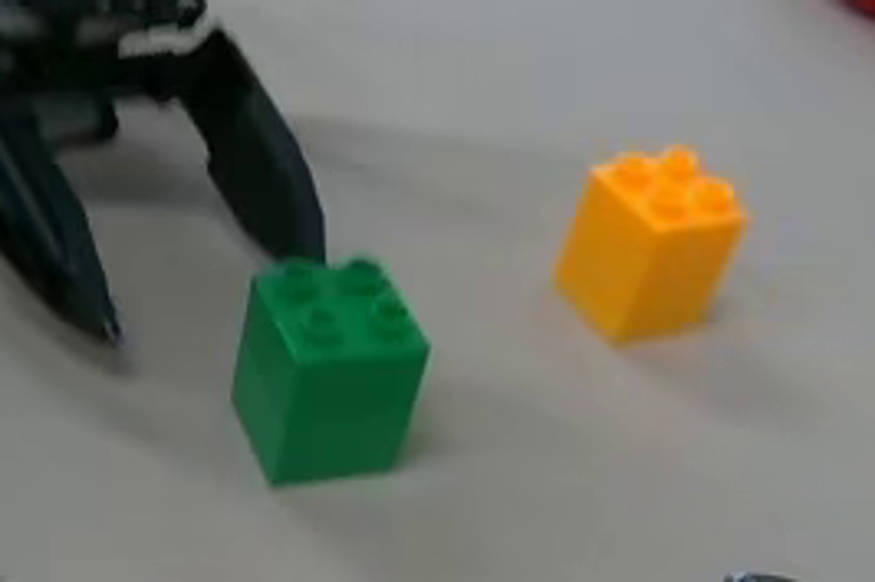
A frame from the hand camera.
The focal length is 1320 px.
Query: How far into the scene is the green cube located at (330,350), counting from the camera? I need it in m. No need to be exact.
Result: 0.27 m
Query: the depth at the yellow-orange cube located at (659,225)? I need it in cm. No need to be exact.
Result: 33 cm
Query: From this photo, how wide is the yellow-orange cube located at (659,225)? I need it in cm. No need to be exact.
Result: 4 cm
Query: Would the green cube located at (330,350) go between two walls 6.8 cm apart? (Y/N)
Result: Y
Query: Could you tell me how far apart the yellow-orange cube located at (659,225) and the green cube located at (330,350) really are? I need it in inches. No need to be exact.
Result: 4 in
